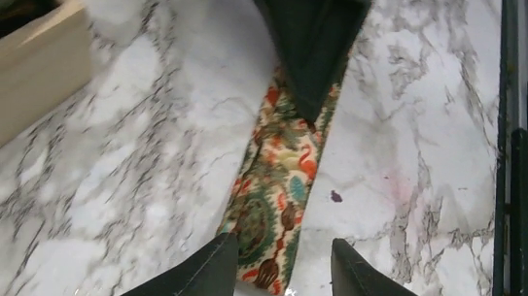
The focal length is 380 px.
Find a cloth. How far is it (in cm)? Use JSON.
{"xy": [275, 180], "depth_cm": 21.5}
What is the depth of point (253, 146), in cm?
23.8
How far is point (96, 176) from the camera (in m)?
0.201
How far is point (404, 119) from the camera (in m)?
0.318
